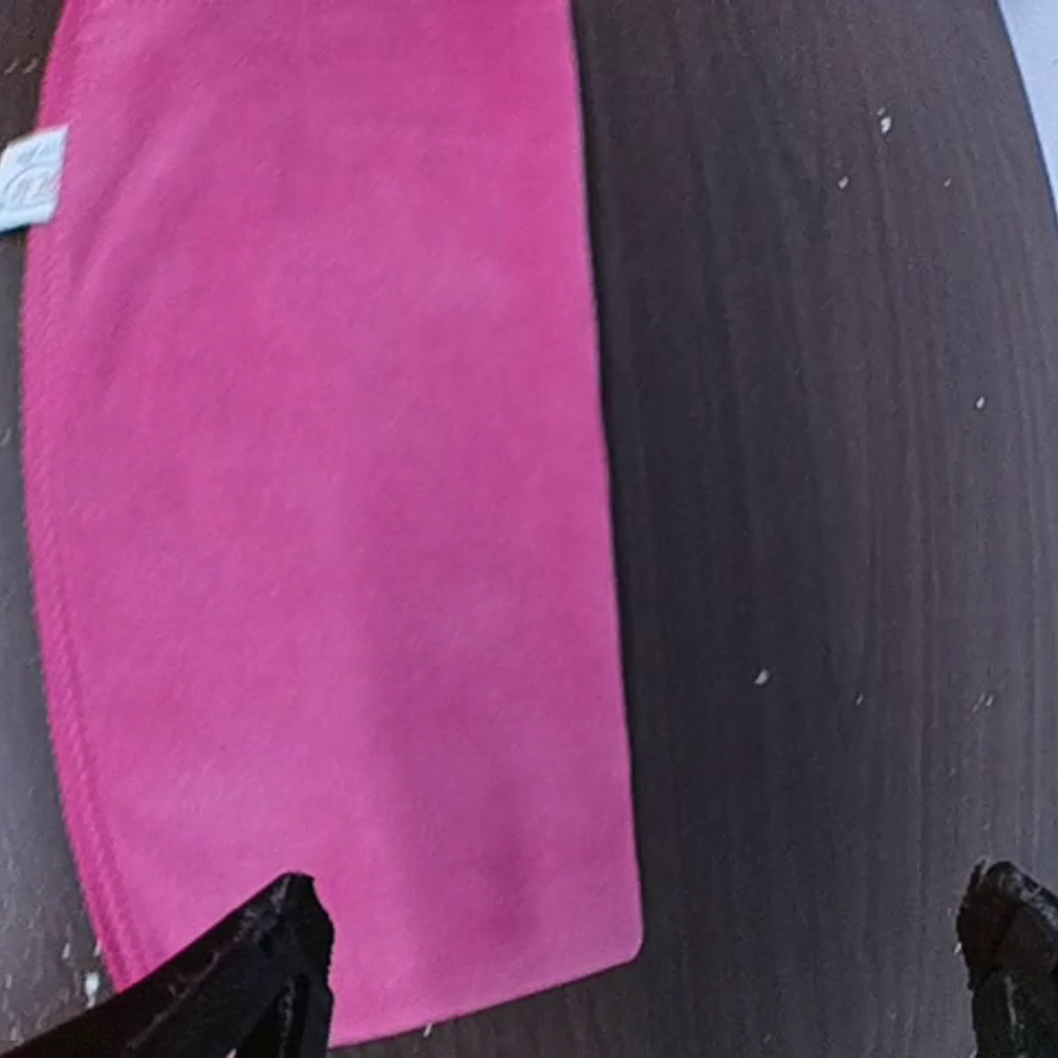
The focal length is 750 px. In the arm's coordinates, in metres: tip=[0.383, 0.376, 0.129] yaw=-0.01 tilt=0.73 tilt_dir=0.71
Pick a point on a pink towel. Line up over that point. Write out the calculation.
Pink towel: pixel (320, 523)
Going straight down, the gripper lands at: (428, 763)
Offset right in the picture: about -0.025 m
Offset up in the picture: about 0.060 m
Picture right, in the arm's axes = (cos(yaw), sin(yaw)) = (cos(-0.01), sin(-0.01)) = (1.000, -0.010)
Picture up, in the arm's axes = (-sin(yaw), cos(yaw)) = (0.010, 1.000)
Move = offset right * picture right + offset up * picture up = -0.025 * (1.000, -0.010) + 0.060 * (0.010, 1.000) = (-0.024, 0.060) m
Target = tip + move = (0.383, 0.376) + (-0.024, 0.060) = (0.359, 0.436) m
Distance to move = sqrt((-0.024)^2 + 0.060^2) = 0.065 m
Already lined up (within 0.02 m)? 0.065 >= 0.02, so no
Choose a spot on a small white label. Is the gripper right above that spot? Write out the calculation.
Small white label: pixel (20, 199)
Going straight down, the gripper lands at: (428, 763)
Offset right in the picture: about -0.107 m
Offset up in the picture: about 0.137 m
Picture right, in the arm's axes = (cos(yaw), sin(yaw)) = (cos(-0.01), sin(-0.01)) = (1.000, -0.010)
Picture up, in the arm's axes = (-sin(yaw), cos(yaw)) = (0.010, 1.000)
Move = offset right * picture right + offset up * picture up = -0.107 * (1.000, -0.010) + 0.137 * (0.010, 1.000) = (-0.106, 0.138) m
Target = tip + move = (0.383, 0.376) + (-0.106, 0.138) = (0.277, 0.514) m
Distance to move = sqrt((-0.106)^2 + 0.138^2) = 0.174 m
Lined up (within 0.02 m)? 0.174 >= 0.02, so no
